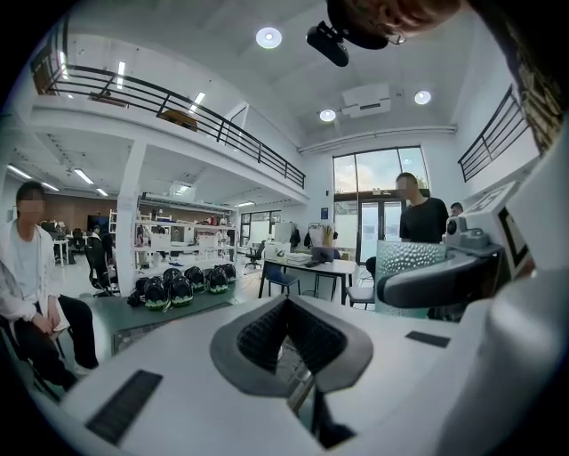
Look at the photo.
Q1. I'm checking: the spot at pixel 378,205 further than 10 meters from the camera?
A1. no

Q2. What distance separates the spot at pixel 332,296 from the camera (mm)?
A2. 2088

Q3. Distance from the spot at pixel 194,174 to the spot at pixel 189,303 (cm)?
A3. 323

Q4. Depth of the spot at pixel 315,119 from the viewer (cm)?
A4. 434

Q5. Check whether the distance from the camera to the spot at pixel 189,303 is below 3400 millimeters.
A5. yes

